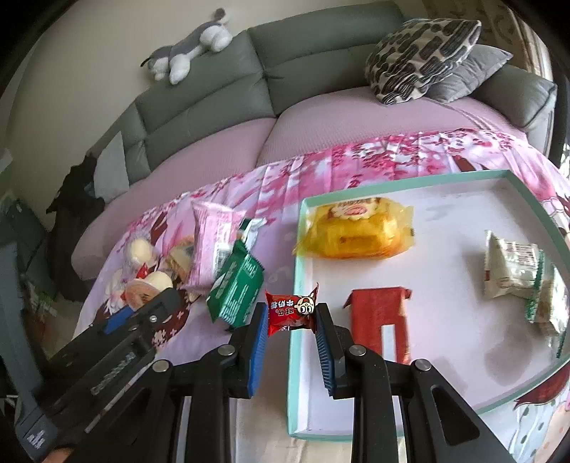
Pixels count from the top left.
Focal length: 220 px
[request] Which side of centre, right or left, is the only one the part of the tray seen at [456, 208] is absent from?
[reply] left
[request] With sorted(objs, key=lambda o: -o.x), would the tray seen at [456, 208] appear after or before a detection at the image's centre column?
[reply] before
